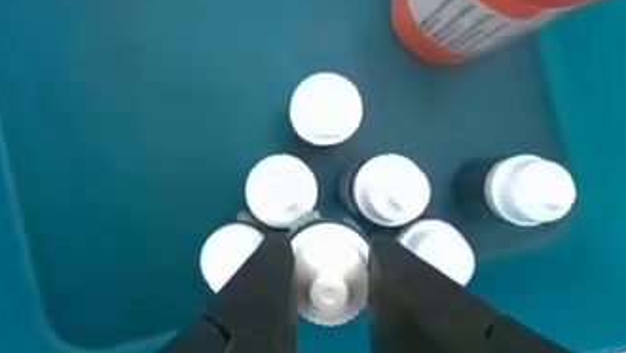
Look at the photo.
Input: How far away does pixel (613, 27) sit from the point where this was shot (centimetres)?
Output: 16.7 centimetres
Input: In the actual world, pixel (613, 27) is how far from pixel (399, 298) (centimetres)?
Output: 12.2 centimetres
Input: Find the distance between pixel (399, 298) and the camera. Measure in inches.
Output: 3.3 inches
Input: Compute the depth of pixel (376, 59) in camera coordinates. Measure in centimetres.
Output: 18.9 centimetres
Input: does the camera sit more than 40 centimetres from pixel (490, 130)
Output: no
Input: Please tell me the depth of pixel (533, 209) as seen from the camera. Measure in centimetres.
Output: 14.7 centimetres
